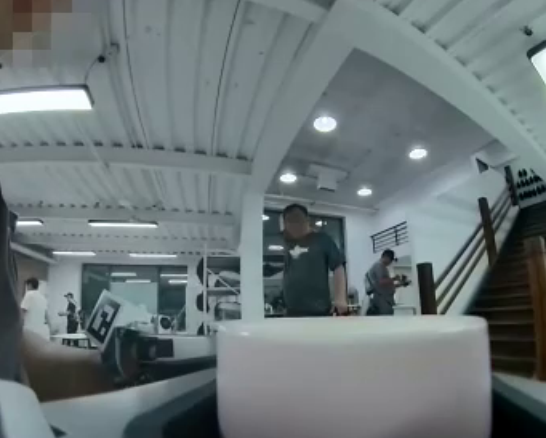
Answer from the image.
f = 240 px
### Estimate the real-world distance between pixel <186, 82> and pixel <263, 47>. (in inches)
Around 28.2 inches, point to point.

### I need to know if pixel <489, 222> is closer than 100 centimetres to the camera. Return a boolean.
false

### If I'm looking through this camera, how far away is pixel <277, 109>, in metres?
Estimated at 1.959 metres.

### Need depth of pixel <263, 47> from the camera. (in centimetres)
Somewhere near 163.8 centimetres.

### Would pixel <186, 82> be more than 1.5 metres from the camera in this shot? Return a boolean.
true

